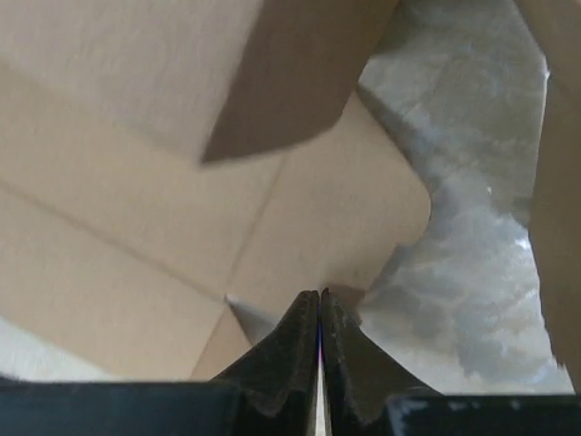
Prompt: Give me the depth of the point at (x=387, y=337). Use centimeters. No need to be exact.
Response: ~17cm

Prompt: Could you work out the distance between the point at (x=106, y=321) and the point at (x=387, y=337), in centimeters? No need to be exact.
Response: ~11cm

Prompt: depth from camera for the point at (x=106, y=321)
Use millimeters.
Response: ~198mm

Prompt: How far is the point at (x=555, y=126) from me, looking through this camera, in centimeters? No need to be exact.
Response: ~13cm

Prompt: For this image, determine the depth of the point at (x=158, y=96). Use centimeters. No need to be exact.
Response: ~6cm

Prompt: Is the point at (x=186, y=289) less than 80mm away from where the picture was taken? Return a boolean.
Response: false

